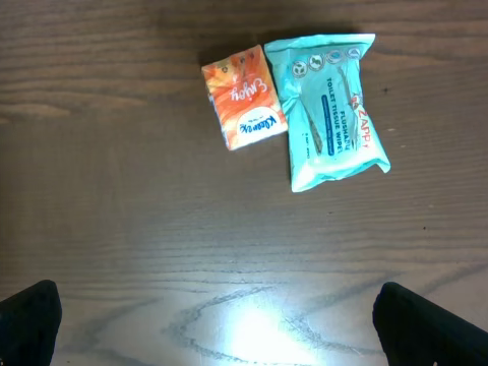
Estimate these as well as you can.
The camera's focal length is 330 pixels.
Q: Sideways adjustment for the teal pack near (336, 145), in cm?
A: 9.5 cm right
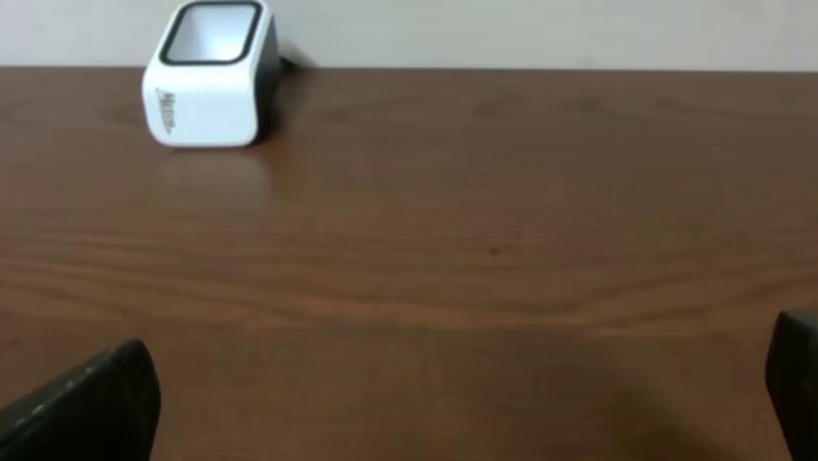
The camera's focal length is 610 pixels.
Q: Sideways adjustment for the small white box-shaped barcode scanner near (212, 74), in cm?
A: 18.0 cm left
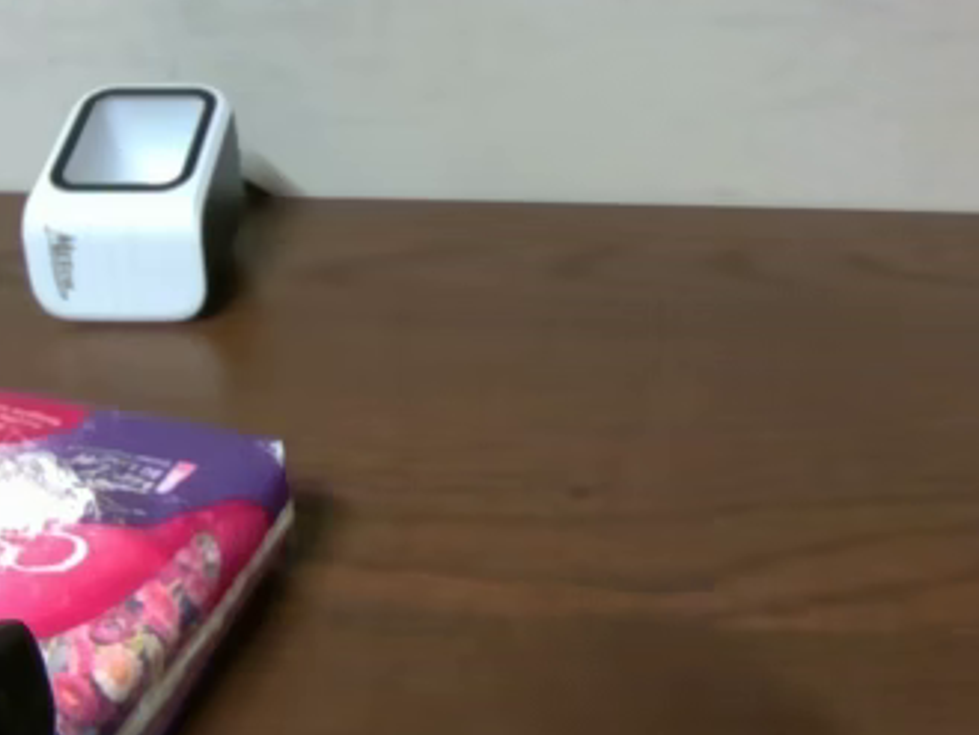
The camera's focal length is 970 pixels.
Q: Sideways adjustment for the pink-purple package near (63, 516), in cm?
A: 12.7 cm left
